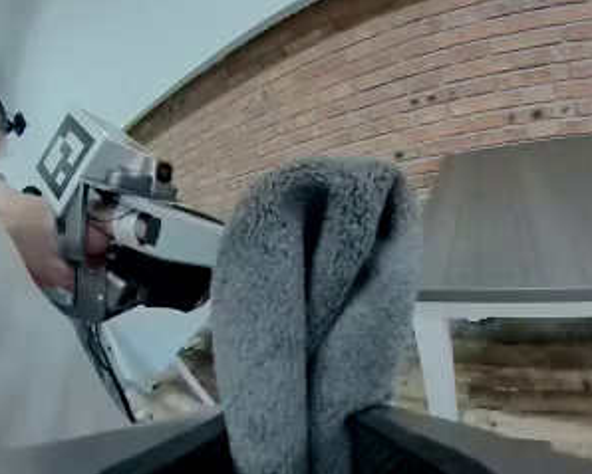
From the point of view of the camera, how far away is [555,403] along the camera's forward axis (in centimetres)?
78.1

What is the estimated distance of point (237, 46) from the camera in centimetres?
117.9

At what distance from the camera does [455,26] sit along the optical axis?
2.690ft

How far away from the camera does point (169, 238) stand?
0.190 m

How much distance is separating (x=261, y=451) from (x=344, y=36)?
1.255 metres

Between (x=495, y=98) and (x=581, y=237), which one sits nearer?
(x=581, y=237)

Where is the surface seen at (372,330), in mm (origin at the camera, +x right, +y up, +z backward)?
(22, -26, -81)

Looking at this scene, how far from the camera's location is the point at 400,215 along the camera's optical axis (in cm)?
8.5

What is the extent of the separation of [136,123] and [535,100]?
2105 millimetres

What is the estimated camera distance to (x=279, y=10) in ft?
3.152

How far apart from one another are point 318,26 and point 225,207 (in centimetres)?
109.0

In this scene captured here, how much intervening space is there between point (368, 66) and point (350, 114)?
19.6cm

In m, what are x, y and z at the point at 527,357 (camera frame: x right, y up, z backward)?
(0.959, -0.490, -0.992)

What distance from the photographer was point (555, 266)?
1.169 feet

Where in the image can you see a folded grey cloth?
(306,338)

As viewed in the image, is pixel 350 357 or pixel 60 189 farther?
pixel 60 189

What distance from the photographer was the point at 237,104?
138.2 centimetres

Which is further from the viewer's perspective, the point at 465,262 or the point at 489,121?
the point at 489,121
